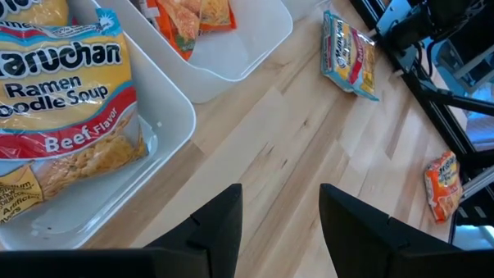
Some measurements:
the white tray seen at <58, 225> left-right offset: 16.6 cm left
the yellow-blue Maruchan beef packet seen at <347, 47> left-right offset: 14.4 cm right
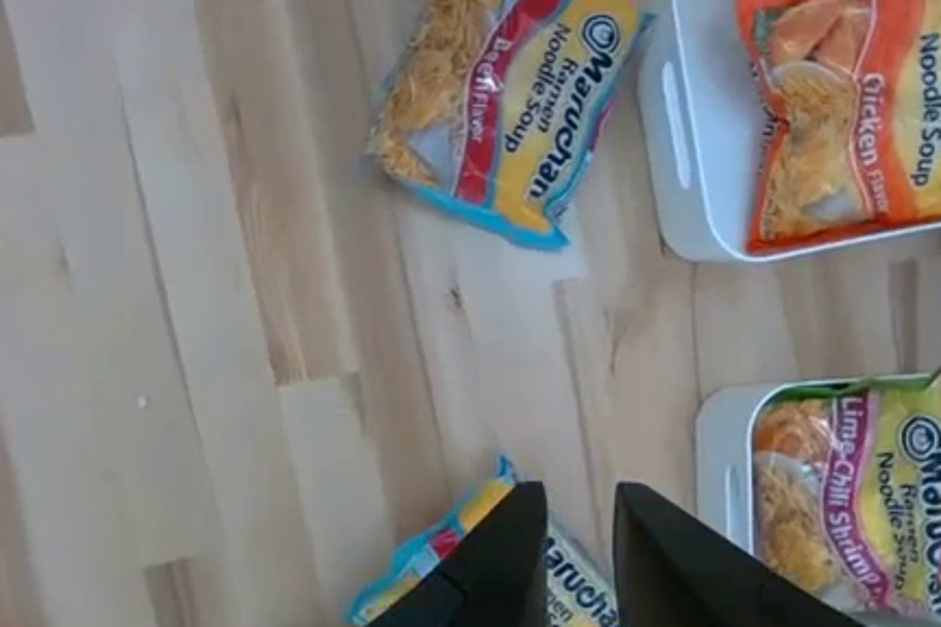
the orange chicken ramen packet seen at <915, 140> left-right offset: 17.4 cm right
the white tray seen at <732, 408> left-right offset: 10.0 cm right
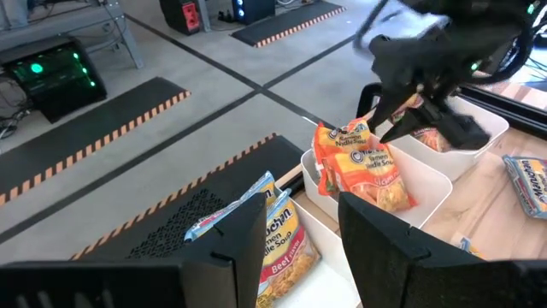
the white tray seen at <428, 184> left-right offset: 22.5 cm right
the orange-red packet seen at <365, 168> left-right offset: 12.5 cm right
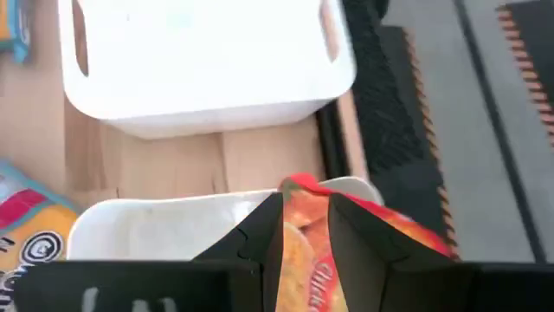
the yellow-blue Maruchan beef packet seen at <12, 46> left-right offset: 22.9 cm left
